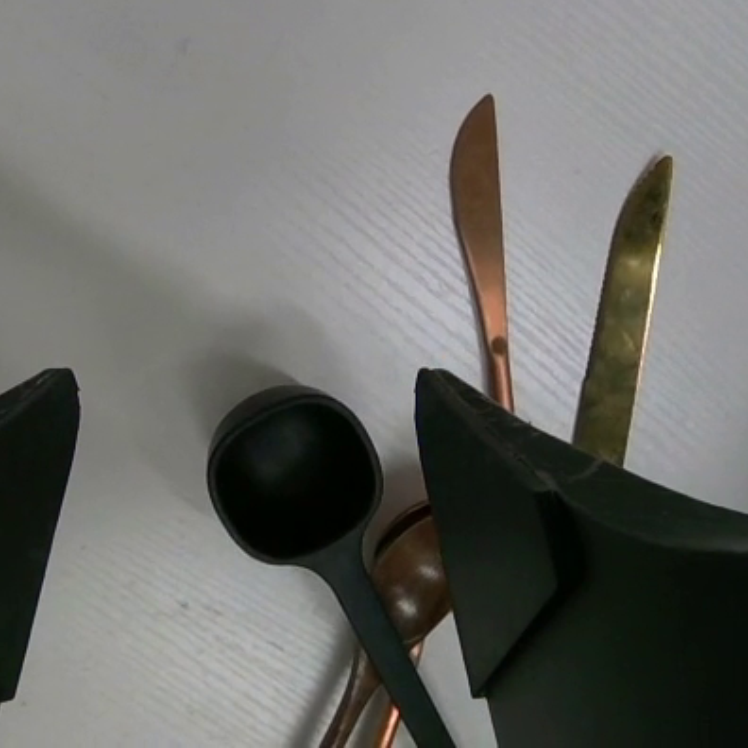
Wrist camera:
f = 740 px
Q: After a quarter turn clockwise, is the black spoon seen at <295, 473> below or above the brown spoon seen at <408, 573>?
A: above
Q: If a strip of tape covers one side edge of the picture far enough to hide the black spoon seen at <295, 473> but not the brown spoon seen at <408, 573>, which edge is it on: left or right?
A: left
